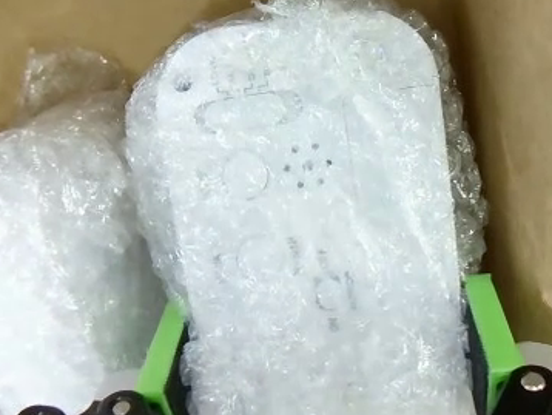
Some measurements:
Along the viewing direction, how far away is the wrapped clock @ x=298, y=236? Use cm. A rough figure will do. Approx. 12 cm
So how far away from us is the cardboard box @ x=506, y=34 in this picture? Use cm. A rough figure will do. Approx. 12 cm
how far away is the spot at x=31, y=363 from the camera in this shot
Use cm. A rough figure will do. Approx. 13 cm
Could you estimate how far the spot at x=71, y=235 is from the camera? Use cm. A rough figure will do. Approx. 13 cm
